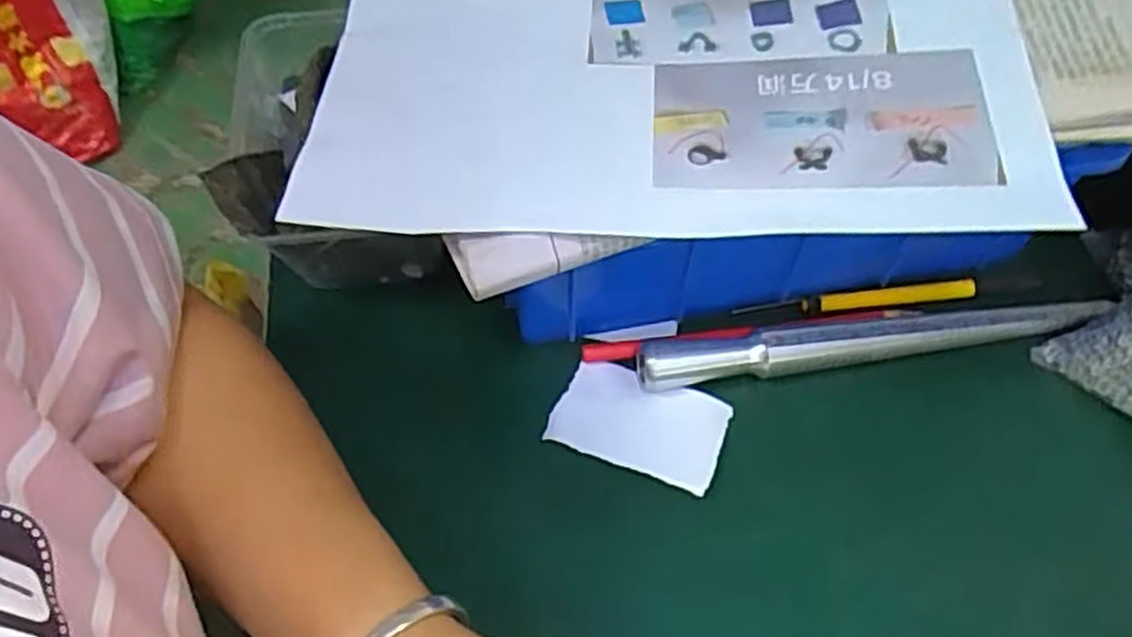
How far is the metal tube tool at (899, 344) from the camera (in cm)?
39.3
